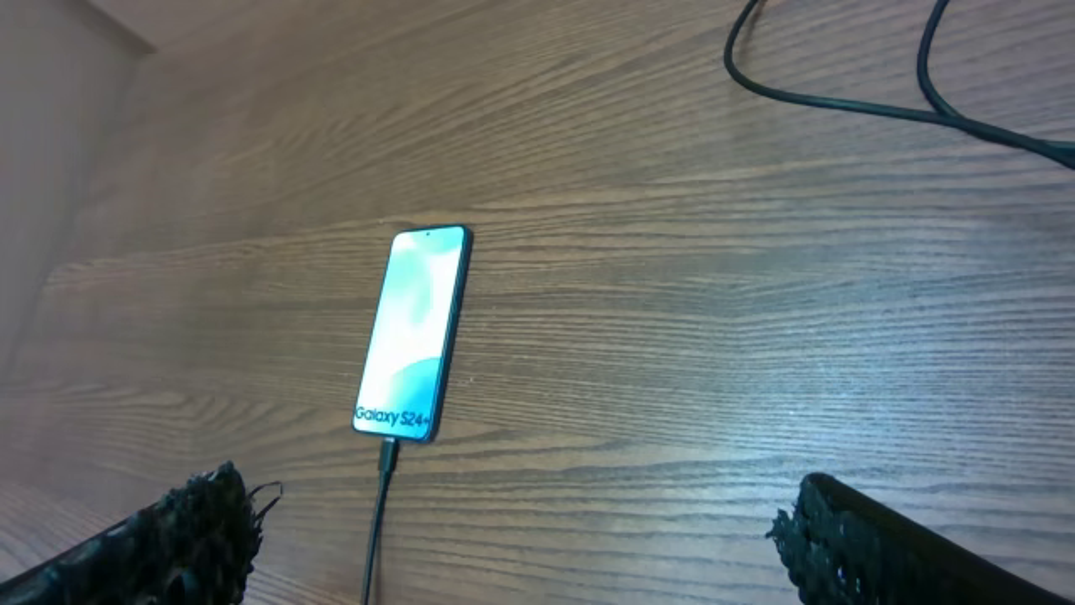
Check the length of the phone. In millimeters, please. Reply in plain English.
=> That's around 158mm.
